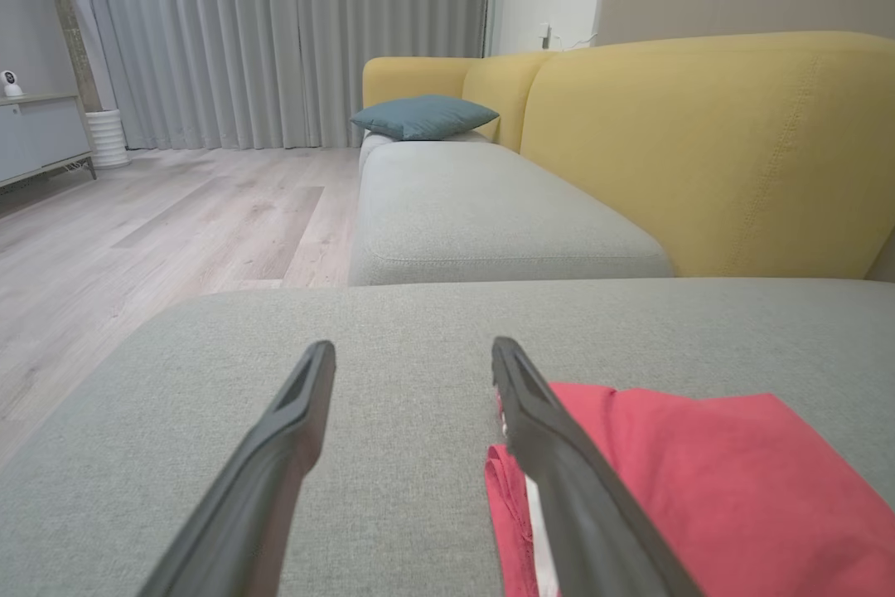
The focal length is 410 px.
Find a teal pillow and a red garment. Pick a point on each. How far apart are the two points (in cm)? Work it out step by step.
Teal pillow: pixel (428, 117), depth ≈ 162.7 cm
Red garment: pixel (778, 527), depth ≈ 18.8 cm
Gap in the image plane ≈ 91.6 cm
Depth gap = 162.7 - 18.8 = 143.9 cm
Straight-line distance = √(gap in the image plane² + depth gap²) = √(91.6² + 143.9²) = 170.6 cm
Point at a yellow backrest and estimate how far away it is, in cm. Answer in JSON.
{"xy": [752, 139], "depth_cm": 58.7}
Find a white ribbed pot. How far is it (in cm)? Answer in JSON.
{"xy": [104, 121], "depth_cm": 266.4}
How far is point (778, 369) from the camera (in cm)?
33.2
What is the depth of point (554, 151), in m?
1.266
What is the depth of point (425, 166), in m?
1.108
